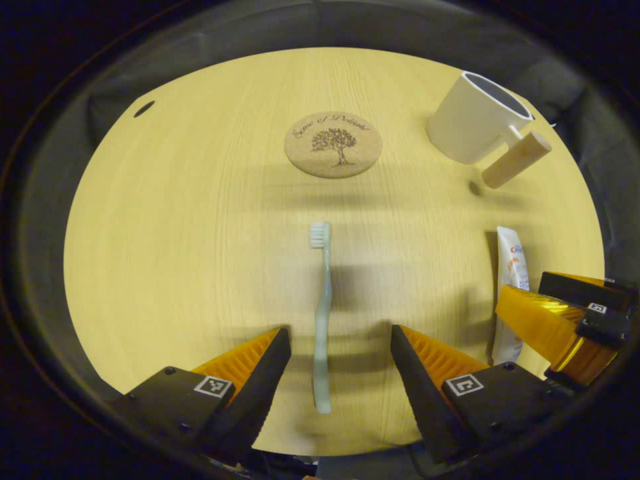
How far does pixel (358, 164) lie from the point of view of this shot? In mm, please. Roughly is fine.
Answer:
Pixel (358, 164) has a depth from the camera of 182 mm.
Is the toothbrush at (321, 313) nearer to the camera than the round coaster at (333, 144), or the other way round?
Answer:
Checking the round coaster at (333, 144) against the toothbrush at (321, 313), the one with less depth is the toothbrush.
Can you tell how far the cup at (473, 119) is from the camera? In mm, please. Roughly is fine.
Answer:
The range from the camera to the cup at (473, 119) is 122 mm.
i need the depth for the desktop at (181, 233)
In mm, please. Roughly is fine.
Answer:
Relative to the camera, the desktop at (181, 233) sits at a depth of 175 mm.
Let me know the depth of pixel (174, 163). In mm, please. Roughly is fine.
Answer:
Along the camera's viewing axis, pixel (174, 163) is 193 mm out.
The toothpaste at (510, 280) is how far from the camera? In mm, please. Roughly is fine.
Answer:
The camera is separated from the toothpaste at (510, 280) by 133 mm.
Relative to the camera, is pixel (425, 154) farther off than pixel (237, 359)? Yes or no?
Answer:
yes
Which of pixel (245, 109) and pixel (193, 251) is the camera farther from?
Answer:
Out of pixel (245, 109) and pixel (193, 251), the one further from the camera is pixel (245, 109).
